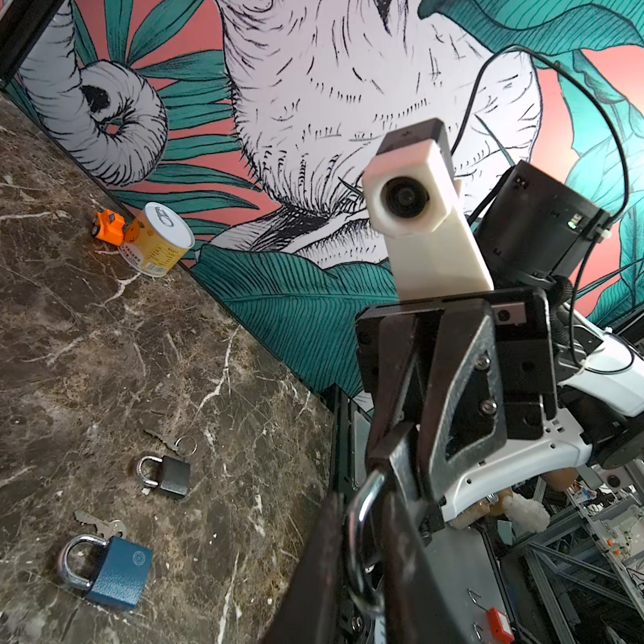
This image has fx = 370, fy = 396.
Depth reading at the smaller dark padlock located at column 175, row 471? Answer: 0.354 m
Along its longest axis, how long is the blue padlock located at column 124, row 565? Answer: 0.061 m
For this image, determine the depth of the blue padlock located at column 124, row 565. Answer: 0.274 m
